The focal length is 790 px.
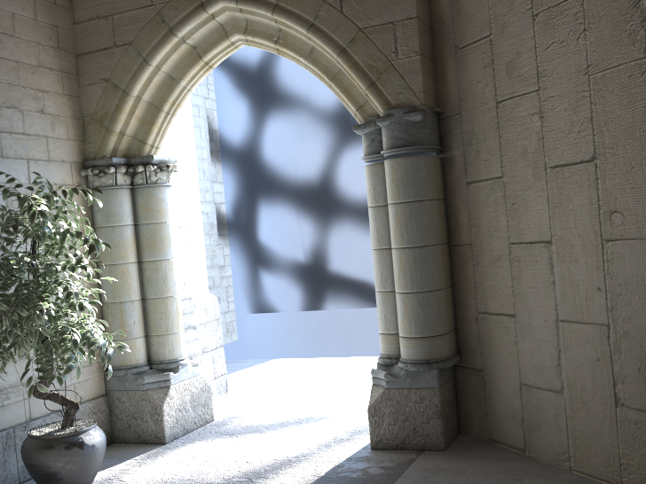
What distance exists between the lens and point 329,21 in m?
4.17

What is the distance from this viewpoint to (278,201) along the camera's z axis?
6379 mm

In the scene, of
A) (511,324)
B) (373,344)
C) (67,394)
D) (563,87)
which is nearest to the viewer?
(563,87)

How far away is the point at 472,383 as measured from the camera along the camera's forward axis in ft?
13.7

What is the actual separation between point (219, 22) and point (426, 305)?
2.01 meters

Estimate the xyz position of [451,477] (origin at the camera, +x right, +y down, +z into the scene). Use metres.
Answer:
(0.59, 1.08, 3.57)

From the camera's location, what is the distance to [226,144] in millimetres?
6535

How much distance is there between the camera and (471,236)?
4076mm

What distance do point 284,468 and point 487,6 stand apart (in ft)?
8.11

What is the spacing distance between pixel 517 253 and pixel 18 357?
2453 millimetres

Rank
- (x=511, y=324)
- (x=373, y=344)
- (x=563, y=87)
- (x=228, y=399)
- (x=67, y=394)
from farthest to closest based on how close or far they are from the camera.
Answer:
(x=373, y=344) → (x=228, y=399) → (x=67, y=394) → (x=511, y=324) → (x=563, y=87)

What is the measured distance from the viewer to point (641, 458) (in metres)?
3.11

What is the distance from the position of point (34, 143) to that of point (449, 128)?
2294 millimetres

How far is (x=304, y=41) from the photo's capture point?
173 inches

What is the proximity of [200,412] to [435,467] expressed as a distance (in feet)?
6.02

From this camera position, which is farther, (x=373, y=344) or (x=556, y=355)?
(x=373, y=344)

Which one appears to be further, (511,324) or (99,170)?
(99,170)

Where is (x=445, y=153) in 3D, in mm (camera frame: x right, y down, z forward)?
(657, -471, 4236)

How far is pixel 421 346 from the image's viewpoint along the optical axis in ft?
13.2

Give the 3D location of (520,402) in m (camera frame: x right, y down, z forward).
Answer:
(0.96, 0.78, 3.81)

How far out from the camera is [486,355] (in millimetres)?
4036

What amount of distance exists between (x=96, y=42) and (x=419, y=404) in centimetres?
284

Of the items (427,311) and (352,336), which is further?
(352,336)
